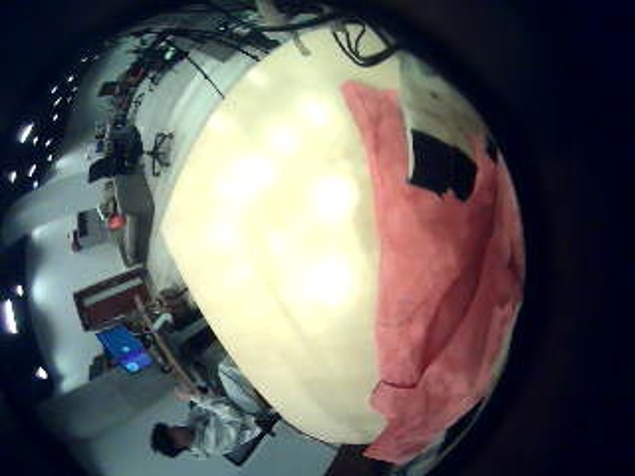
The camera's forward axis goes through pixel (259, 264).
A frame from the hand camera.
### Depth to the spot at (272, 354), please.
21.3 cm.

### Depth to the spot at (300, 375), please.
19.3 cm.

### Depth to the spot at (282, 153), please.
11.8 cm.

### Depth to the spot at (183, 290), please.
132.9 cm.

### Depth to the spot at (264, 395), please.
29.0 cm.

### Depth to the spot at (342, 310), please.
13.0 cm.

